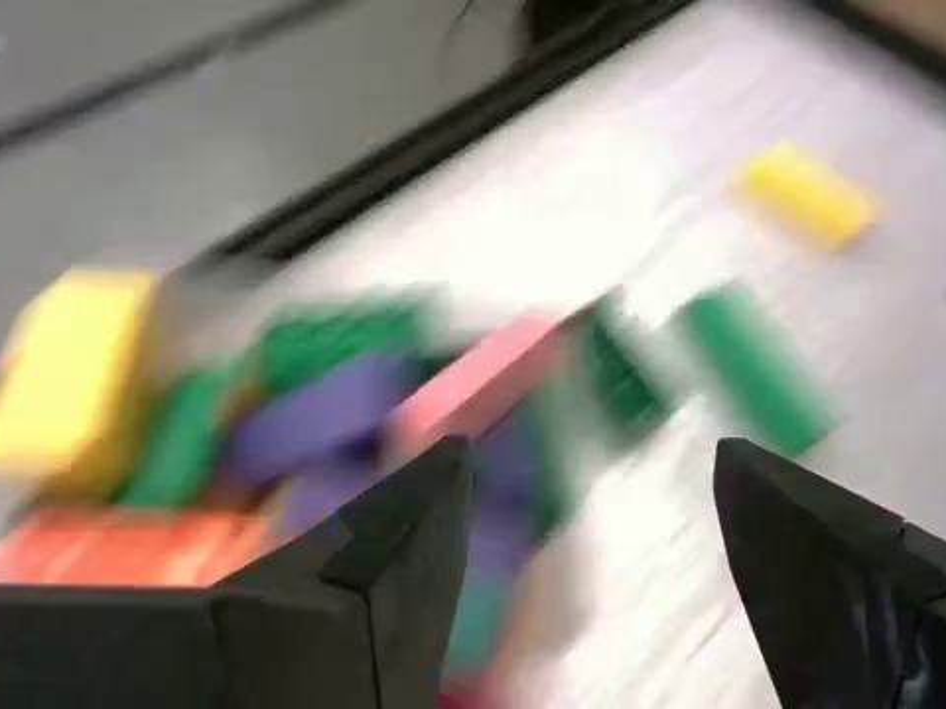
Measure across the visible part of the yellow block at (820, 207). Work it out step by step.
Physical size ≈ 8.1 cm
Endpoints: (752, 160), (860, 235)
Size in the image = √((860 − 752)² + (235 − 160)²) = 131 px
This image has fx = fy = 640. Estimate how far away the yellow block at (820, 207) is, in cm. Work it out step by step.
Distance = focal length × physical size ÷ size in the image = 640 × 8.1 ÷ 131 = 39.6 cm
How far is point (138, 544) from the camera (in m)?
0.177
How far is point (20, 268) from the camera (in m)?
1.226
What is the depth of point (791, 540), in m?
0.079
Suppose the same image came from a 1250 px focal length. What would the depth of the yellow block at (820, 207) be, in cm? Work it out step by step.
Distance = focal length × physical size ÷ size in the image = 1250 × 8.1 ÷ 131 = 77.3 cm
